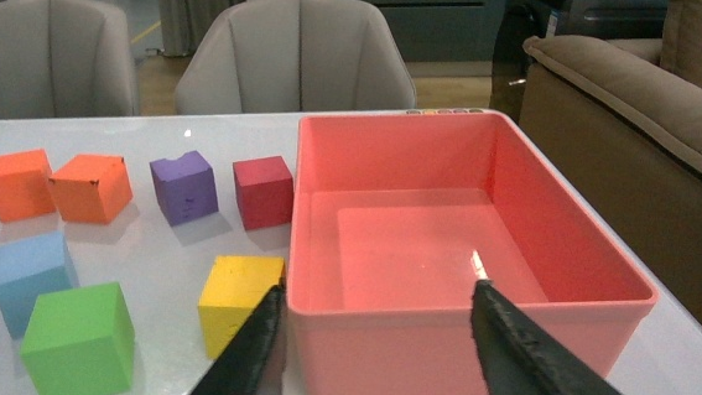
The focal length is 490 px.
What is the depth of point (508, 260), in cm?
51.5
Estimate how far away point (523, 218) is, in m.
0.524
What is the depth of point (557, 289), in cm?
44.6
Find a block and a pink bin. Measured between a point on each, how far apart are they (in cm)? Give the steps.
Block: at (78, 344), depth ≈ 35.1 cm
Pink bin: at (414, 202), depth ≈ 61.5 cm
Offset across the image ≈ 30.5 cm
Depth offset = 61.5 - 35.1 = 26.4 cm
Straight-line distance = √(offset across the image² + depth offset²) = √(30.5² + 26.4²) = 40.3 cm
